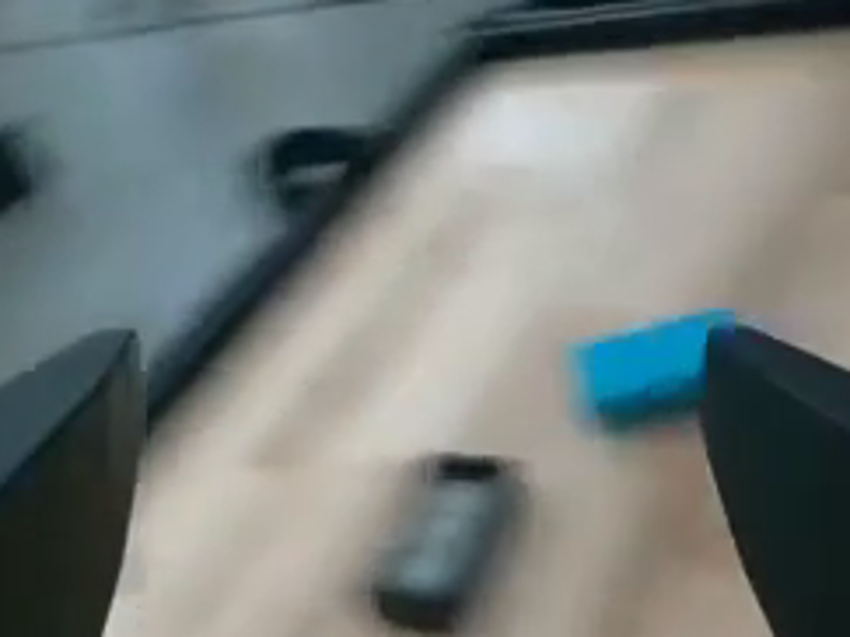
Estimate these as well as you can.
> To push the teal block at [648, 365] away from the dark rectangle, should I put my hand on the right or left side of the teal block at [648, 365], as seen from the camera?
left
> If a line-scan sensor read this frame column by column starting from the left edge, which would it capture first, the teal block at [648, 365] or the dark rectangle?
the dark rectangle
